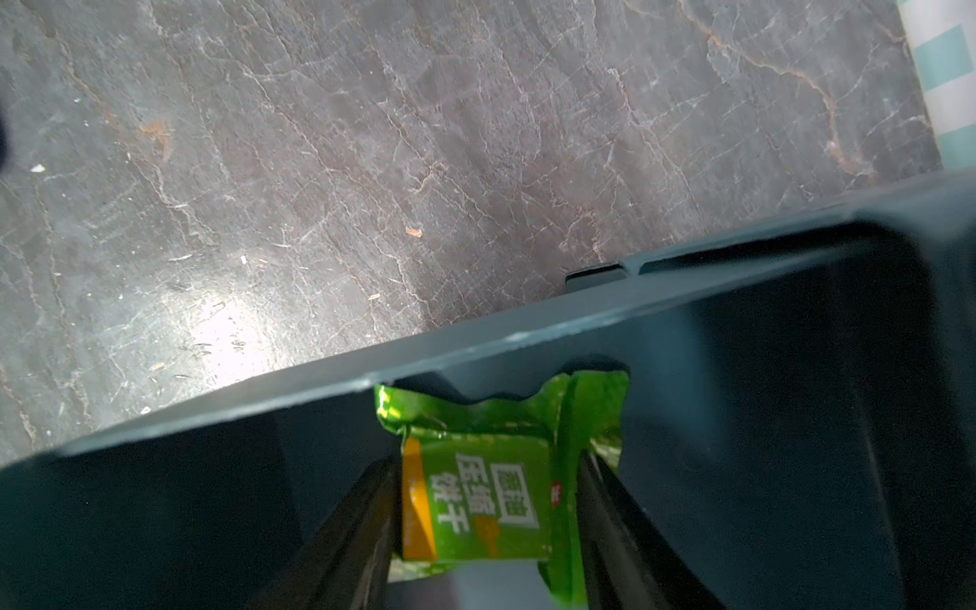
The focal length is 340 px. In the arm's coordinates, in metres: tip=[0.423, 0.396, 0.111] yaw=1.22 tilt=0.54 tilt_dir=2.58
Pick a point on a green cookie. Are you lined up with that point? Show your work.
Green cookie: at (474, 506)
Spot straight below the gripper: (482, 490)
Offset right in the image ≈ -0.002 m
Offset up in the image ≈ -0.002 m
Image right, in the arm's axes = (cos(yaw), sin(yaw)) = (cos(1.22), sin(1.22)) = (0.344, 0.939)
Image up, in the arm's axes = (-sin(yaw), cos(yaw)) = (-0.939, 0.344)
Move = offset right * image right + offset up * image up = -0.002 * (0.344, 0.939) + (-0.002) * (-0.939, 0.344) = (0.001, -0.003) m
New position = tip + move = (0.423, 0.396) + (0.001, -0.003) = (0.424, 0.393) m
Distance to move = sqrt(0.001^2 + (-0.003)^2) = 0.003 m
Lined up (within 0.02 m)? 0.003 < 0.02, so yes
